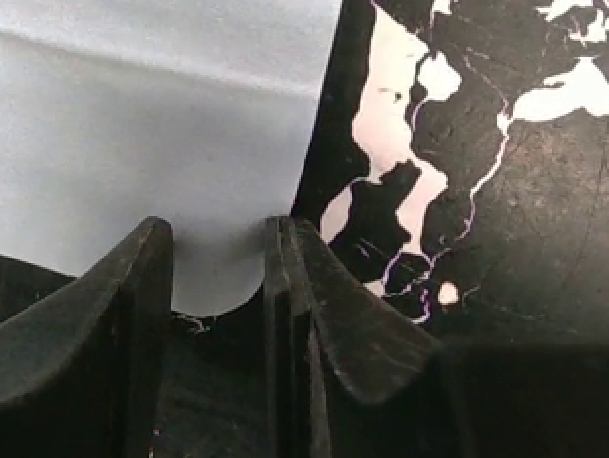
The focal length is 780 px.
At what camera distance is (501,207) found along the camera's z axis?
0.482 ft

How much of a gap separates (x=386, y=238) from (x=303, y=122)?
2.8 cm

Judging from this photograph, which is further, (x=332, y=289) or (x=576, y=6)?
(x=576, y=6)

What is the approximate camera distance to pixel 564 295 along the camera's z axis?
15.3 centimetres

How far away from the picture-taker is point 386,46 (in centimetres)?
13.6

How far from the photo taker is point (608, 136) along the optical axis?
14.0cm

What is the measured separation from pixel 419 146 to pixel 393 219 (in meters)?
0.015

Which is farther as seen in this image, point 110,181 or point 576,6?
point 110,181

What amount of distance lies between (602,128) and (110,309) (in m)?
0.092

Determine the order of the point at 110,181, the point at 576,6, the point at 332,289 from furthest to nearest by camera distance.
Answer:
the point at 110,181, the point at 576,6, the point at 332,289

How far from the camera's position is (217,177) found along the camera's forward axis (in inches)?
5.84

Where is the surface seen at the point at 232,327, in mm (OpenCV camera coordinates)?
(-15, 20, 164)

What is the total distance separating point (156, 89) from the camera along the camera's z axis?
14.1cm

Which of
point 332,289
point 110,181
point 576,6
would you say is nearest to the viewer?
point 332,289

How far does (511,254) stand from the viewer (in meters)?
0.151

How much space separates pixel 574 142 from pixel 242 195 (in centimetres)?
6.2

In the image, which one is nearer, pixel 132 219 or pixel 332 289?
pixel 332 289

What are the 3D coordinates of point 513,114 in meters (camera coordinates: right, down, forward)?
(0.037, -0.021, 0.139)

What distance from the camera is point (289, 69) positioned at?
138mm

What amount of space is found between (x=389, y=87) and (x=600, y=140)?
0.039 meters

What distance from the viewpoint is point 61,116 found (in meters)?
0.146

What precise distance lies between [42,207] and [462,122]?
84 mm

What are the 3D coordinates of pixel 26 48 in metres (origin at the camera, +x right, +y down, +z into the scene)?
(-0.052, -0.034, 0.140)
